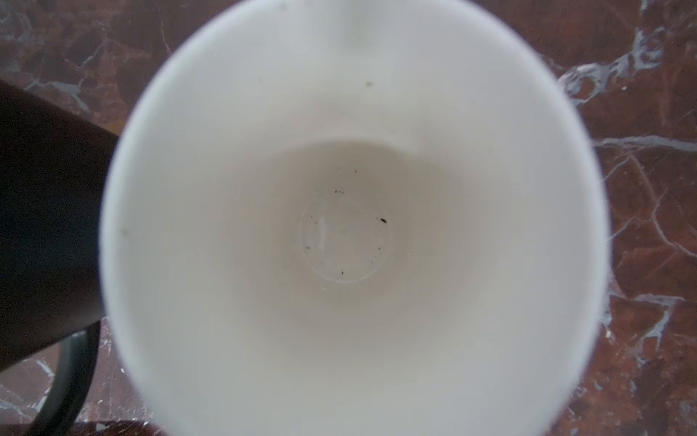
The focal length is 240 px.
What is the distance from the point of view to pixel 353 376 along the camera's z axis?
64 millimetres

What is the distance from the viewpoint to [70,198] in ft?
0.22

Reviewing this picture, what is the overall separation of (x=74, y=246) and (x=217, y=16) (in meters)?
0.15

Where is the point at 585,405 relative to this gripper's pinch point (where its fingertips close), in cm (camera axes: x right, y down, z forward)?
(15.3, 5.6, 5.7)

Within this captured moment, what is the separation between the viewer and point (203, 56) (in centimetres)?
4.3

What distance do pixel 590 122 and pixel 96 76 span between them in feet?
1.00

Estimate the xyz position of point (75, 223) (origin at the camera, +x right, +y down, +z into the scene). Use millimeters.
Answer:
(-72, 1, 67)

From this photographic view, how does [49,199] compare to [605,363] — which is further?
[605,363]

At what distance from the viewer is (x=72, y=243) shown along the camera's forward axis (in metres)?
0.07

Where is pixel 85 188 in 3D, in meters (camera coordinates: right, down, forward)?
(-0.073, -0.008, 0.071)

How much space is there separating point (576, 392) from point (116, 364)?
0.942ft

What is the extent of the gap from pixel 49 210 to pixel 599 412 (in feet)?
0.90

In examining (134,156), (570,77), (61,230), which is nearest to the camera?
(134,156)

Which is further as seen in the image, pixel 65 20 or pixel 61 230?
pixel 65 20

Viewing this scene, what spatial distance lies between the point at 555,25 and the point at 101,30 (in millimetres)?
279

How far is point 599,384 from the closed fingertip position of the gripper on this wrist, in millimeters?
177

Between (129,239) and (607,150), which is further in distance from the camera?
(607,150)

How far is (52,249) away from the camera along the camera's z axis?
2.40 inches

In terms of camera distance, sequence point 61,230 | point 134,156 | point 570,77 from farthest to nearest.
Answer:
point 570,77 > point 61,230 > point 134,156

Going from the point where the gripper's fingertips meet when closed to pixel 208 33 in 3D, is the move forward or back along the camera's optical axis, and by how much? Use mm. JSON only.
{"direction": "back", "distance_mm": 52}

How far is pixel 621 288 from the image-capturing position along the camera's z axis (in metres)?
0.15

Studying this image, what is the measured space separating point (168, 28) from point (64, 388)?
183 mm

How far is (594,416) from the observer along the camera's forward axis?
0.495 feet

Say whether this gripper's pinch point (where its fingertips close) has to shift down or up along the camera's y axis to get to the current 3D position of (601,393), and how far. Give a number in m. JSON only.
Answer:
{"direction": "down", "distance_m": 0.049}

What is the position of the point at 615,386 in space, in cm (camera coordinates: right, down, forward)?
(17.0, 9.6, 15.1)

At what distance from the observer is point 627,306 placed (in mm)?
150

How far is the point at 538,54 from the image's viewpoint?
0.15 metres
